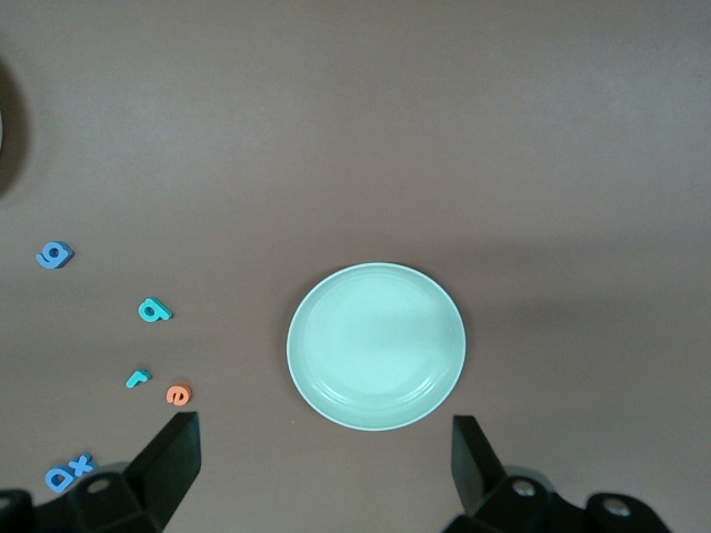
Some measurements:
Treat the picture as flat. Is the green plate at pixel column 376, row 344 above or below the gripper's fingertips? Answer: Above.
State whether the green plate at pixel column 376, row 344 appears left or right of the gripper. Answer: right
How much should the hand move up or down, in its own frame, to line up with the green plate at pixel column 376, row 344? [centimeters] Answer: Down by 6.7 centimeters.
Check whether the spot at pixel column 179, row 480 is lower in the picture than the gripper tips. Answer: Yes.
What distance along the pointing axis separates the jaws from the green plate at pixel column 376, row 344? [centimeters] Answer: Roughly 32.7 centimeters.
